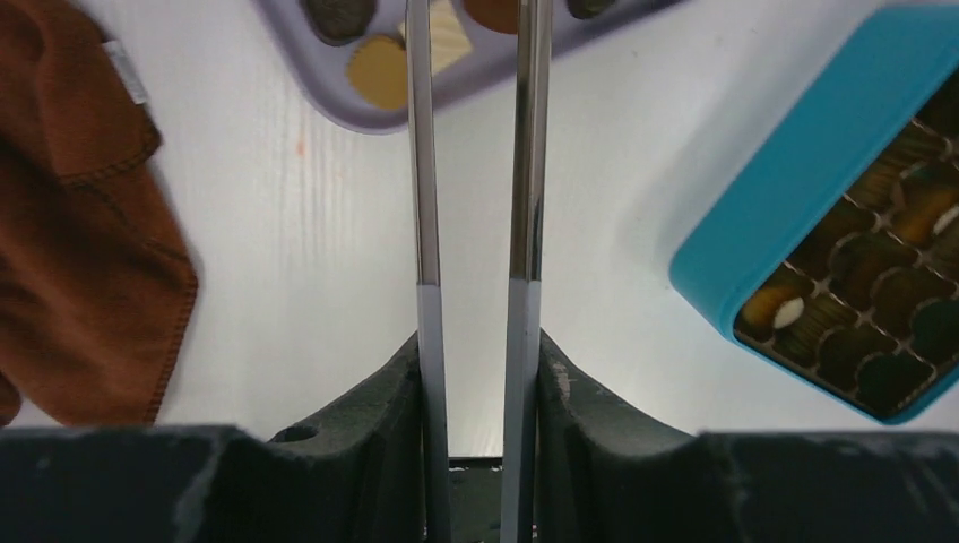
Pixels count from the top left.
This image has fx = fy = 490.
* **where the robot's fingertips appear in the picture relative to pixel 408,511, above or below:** Above.
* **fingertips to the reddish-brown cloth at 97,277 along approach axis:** 6 cm.
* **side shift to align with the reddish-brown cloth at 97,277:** Left: 17 cm.
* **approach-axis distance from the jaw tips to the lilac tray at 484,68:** 13 cm.
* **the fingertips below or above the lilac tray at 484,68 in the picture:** Below.
